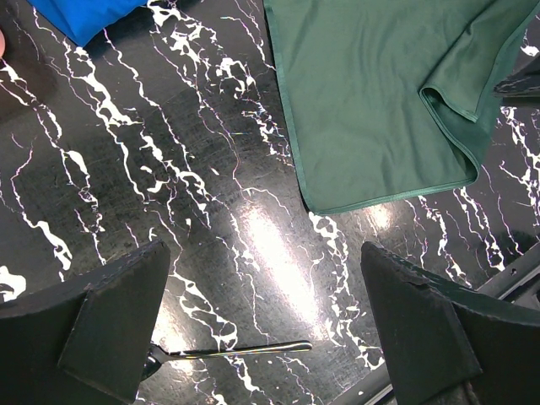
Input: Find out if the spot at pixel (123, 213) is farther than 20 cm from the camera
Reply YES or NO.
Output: YES
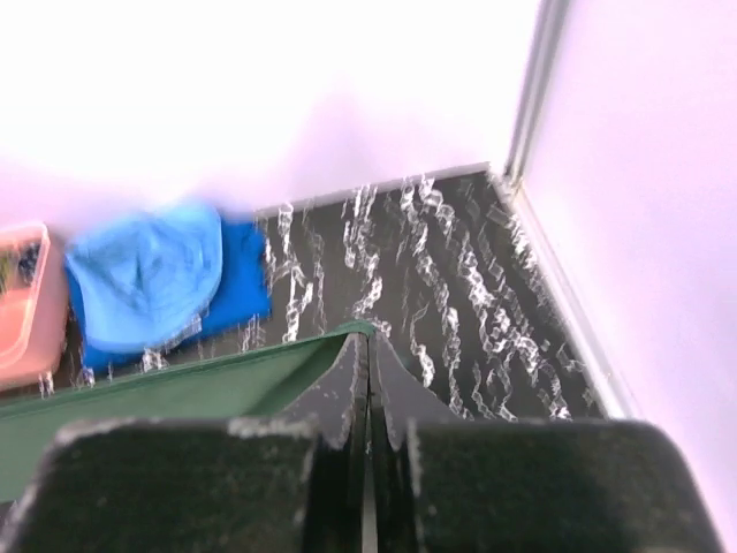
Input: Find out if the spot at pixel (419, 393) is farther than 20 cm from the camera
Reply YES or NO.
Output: NO
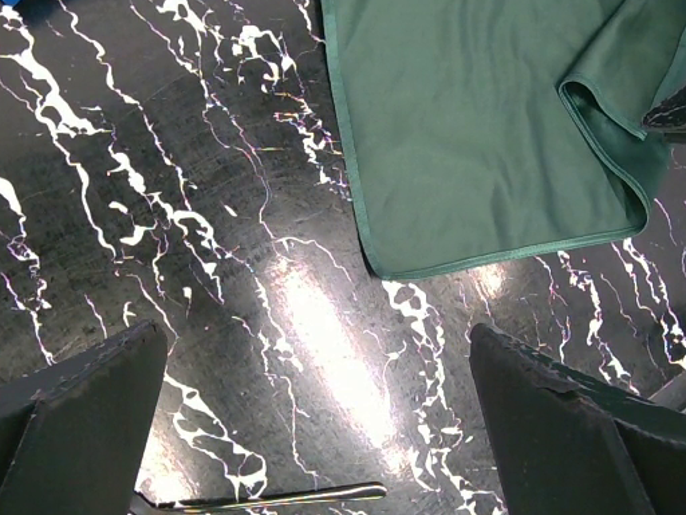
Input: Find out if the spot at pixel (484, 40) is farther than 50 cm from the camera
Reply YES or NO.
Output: NO
